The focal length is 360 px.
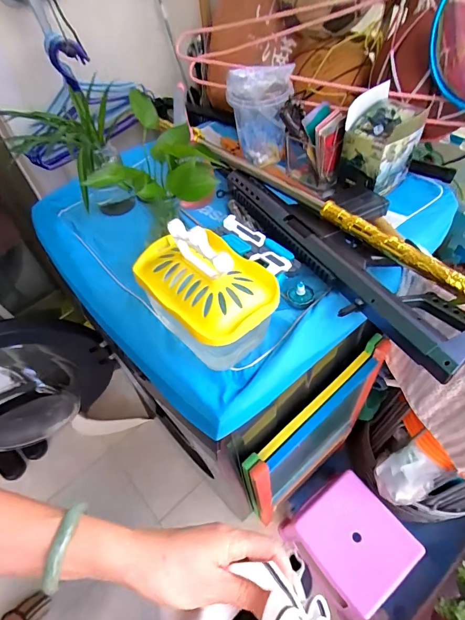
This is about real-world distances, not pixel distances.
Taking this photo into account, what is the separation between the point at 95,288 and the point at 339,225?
15.58 inches

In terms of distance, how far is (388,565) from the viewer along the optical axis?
839mm

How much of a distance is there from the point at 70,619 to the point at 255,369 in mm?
1015

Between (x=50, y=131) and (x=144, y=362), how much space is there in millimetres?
417

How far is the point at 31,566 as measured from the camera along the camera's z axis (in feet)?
0.92

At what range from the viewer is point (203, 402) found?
46.6 centimetres

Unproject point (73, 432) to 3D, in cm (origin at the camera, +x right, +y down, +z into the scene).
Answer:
(-56.6, 43.5, 128.2)

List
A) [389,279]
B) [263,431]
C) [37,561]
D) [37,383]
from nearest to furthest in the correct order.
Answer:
1. [37,561]
2. [389,279]
3. [263,431]
4. [37,383]

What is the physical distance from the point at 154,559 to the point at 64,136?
61.1cm

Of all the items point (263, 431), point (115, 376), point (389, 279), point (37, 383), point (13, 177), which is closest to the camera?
point (389, 279)

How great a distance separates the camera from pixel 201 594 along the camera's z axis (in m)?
0.28

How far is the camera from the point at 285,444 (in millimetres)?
637

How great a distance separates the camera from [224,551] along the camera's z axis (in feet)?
0.97

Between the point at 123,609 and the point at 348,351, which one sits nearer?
the point at 348,351

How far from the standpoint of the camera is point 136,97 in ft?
1.64

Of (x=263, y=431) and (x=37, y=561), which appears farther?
(x=263, y=431)

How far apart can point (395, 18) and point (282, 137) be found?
0.33 meters

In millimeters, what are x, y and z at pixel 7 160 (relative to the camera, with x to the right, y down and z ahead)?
(-553, -366, 885)

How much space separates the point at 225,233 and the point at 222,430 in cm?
32.1

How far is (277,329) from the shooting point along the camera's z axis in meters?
0.52

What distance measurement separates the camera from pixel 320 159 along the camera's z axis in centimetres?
65.6

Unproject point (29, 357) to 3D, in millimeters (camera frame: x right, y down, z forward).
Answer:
(-490, 116, 872)

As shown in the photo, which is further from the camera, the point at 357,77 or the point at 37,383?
the point at 37,383
